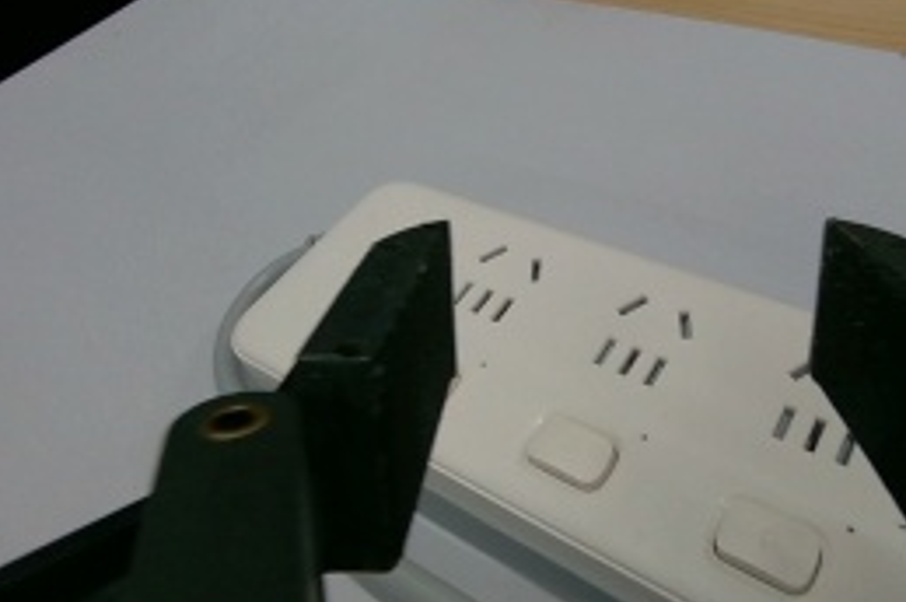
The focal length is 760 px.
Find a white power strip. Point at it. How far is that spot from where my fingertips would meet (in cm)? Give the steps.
Where the fingertips would meet: at (628, 285), depth ~ 11.2 cm
White power strip: at (645, 446), depth ~ 15.3 cm
Ahead = object depth - fingertip depth = 15.3 - 11.2 = 4.1 cm
Right of the fingertips ~ 0.7 cm
Down from the fingertips ~ 3.5 cm
Distance = sqrt(ahead**2 + right**2 + down**2) = sqrt(4.1**2 + 0.7**2 + 3.5**2) = 5.4 cm
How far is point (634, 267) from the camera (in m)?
0.187
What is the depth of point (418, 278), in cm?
9.0
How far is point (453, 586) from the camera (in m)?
0.168
